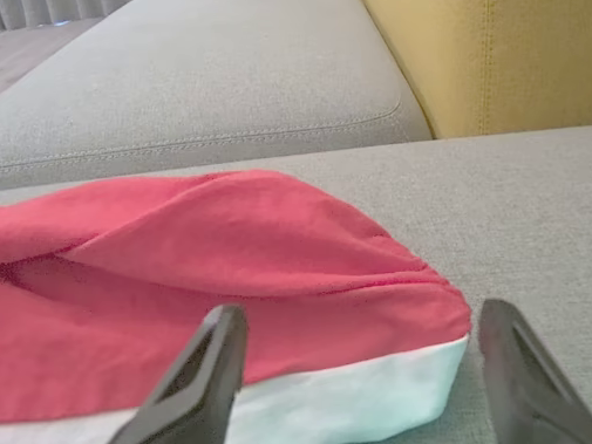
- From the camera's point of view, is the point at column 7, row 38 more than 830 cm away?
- No
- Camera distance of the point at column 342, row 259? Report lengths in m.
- Approx. 0.189 m
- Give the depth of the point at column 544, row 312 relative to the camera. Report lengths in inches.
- Approx. 8.7 in
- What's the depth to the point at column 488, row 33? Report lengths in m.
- Approx. 0.512 m
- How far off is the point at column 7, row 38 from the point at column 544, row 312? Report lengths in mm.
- Approx. 3822 mm
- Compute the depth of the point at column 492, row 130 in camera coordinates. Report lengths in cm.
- Approx. 54.8 cm
